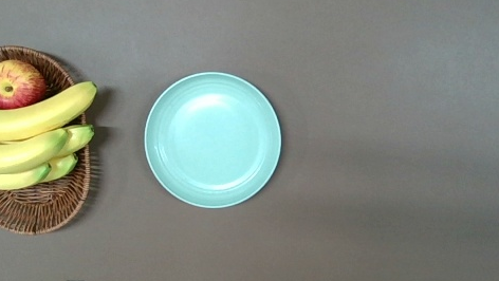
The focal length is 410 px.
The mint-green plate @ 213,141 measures 198 mm across.
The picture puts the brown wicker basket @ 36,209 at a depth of 638 mm.
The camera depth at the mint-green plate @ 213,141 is 617 mm.
